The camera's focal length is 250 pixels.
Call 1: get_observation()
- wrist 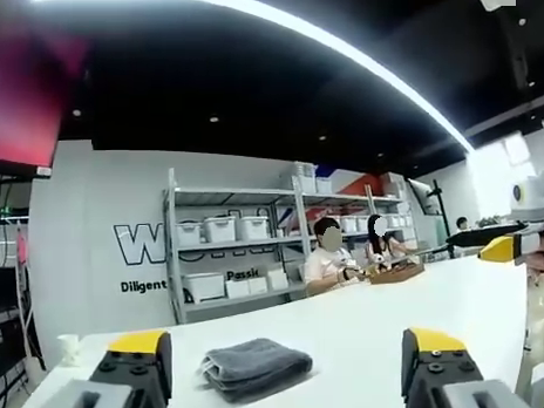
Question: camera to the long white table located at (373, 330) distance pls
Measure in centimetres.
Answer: 56.4 cm.

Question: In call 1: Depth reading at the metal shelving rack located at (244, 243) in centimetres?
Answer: I'd estimate 246.0 cm.

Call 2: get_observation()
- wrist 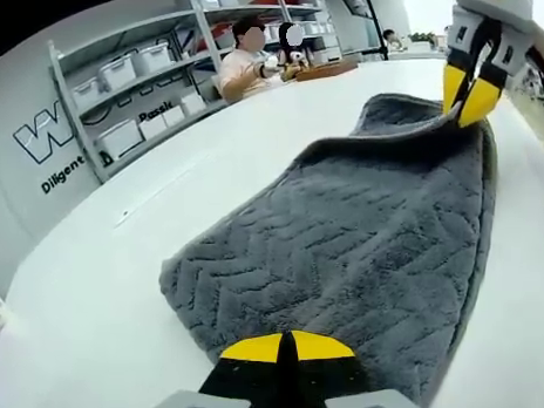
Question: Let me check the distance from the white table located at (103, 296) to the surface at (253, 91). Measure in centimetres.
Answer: My estimate is 150.0 cm.

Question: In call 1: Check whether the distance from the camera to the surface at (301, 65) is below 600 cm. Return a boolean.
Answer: True

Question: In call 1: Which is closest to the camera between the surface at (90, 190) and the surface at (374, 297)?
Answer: It's the surface at (374, 297).

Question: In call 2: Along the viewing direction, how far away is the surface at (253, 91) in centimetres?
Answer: The depth is 146.9 cm.

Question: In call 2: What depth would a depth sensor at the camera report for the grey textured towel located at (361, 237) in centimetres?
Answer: Depth: 14.4 cm.

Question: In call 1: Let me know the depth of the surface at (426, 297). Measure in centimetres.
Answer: Its depth is about 75.9 cm.

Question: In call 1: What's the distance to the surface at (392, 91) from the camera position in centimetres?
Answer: Its depth is about 292.4 cm.

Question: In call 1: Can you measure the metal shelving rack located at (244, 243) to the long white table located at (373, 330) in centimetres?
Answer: Estimated: 197.5 cm.

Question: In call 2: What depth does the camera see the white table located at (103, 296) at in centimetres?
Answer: Around 21.0 cm.

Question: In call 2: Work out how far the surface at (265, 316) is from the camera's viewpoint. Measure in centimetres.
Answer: Maybe 12.3 cm.

